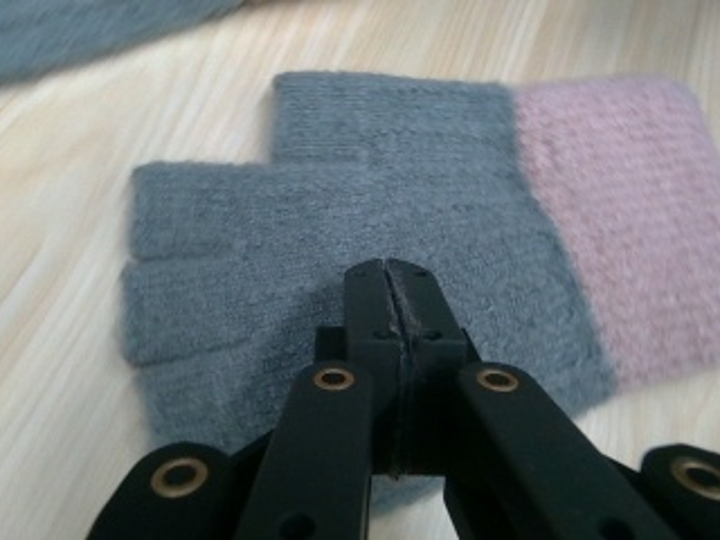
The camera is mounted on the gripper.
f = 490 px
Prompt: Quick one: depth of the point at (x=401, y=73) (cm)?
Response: 14.6 centimetres

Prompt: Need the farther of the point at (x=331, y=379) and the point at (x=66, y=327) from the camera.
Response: the point at (x=66, y=327)

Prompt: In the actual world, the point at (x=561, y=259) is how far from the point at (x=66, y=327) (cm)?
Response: 12.5 centimetres

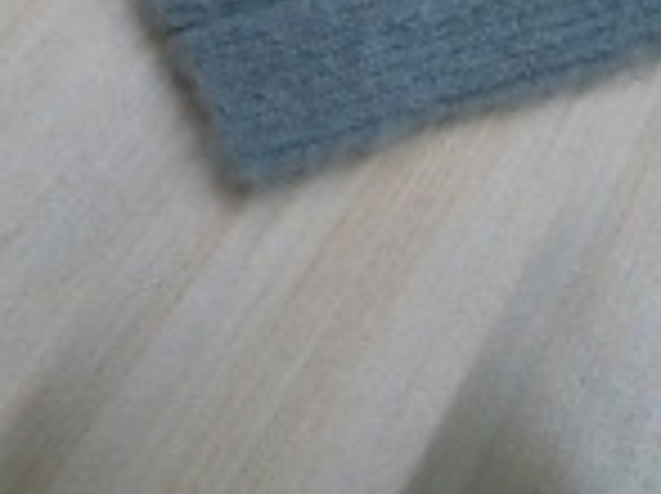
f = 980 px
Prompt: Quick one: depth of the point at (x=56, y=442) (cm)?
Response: 11.3 centimetres

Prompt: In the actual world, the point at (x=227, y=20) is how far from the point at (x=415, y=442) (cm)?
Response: 6.0 centimetres

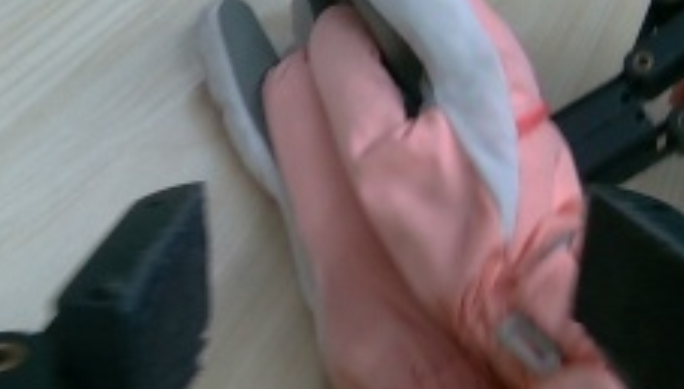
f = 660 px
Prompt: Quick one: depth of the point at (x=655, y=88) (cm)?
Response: 18.7 centimetres

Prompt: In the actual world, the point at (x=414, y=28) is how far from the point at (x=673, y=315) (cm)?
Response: 10.8 centimetres

